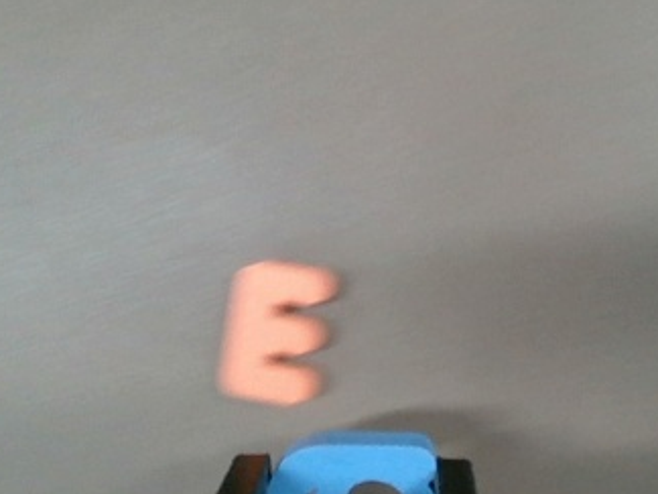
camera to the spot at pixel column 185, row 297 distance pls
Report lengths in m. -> I'd estimate 0.196 m.
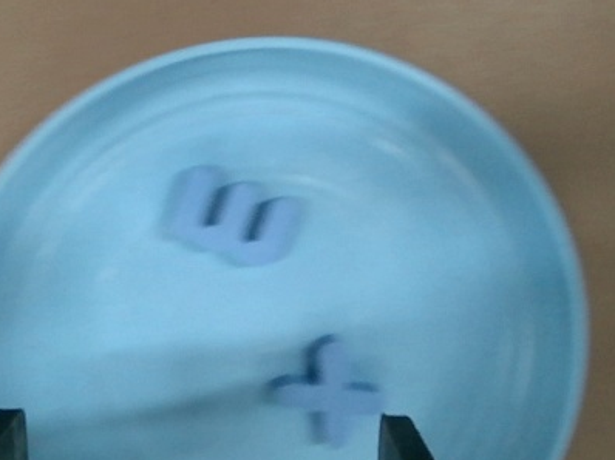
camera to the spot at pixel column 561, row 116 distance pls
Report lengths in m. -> I'd estimate 0.215 m.
